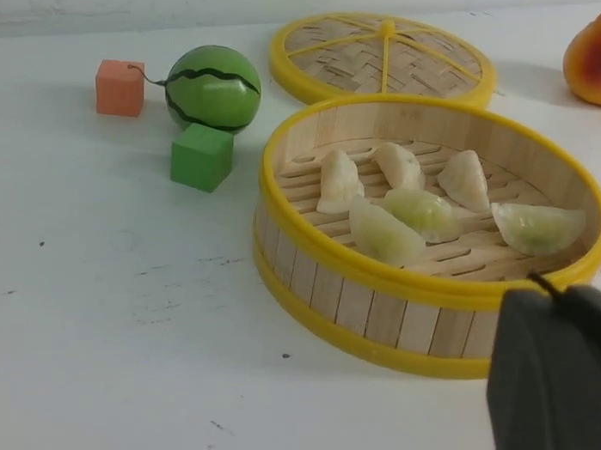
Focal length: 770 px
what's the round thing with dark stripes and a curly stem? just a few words a toy watermelon
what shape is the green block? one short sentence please it's shaped like a cube.
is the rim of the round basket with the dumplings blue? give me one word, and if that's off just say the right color yellow
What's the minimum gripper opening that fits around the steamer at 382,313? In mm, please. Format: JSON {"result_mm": 206}
